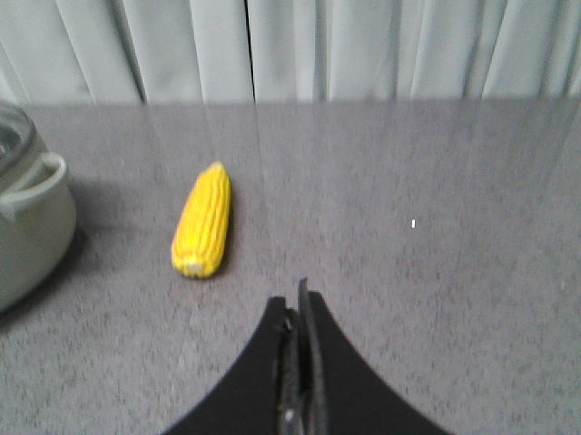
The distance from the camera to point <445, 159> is 61 centimetres.
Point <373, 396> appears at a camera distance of 7 centimetres.
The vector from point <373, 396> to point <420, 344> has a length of 34 centimetres.
